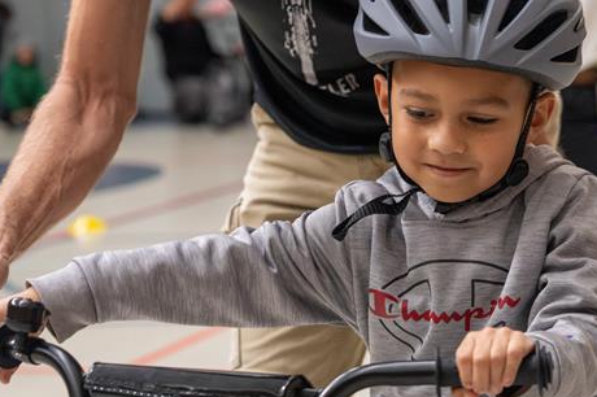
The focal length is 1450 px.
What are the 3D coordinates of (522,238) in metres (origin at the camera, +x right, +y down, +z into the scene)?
(0.30, 0.05, 1.94)

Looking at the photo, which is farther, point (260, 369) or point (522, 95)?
point (260, 369)

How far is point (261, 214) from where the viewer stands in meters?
2.69

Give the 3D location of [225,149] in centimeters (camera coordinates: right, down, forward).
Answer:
(-67, -45, 1344)

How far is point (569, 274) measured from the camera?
73.4 inches

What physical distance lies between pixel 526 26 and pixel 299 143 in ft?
2.53

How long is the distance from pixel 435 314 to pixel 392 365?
1.22 ft

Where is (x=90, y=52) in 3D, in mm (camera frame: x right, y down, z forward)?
(-372, -261, 2625)

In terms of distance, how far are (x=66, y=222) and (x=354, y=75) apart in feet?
22.5

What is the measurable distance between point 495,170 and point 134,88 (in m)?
0.93

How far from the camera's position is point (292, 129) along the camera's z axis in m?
2.66

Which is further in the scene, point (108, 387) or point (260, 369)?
point (260, 369)

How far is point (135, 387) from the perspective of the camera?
5.72 feet

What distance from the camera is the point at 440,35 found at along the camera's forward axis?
6.34 ft

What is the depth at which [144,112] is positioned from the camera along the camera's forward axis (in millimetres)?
18401

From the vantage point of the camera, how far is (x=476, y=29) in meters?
1.93

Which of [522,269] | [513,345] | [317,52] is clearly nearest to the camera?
[513,345]

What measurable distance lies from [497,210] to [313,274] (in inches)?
11.5

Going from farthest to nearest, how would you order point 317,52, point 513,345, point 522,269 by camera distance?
point 317,52
point 522,269
point 513,345

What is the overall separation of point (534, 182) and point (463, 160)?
12 cm

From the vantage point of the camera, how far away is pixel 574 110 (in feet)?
11.7

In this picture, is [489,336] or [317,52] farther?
[317,52]

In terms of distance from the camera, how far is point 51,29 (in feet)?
62.6
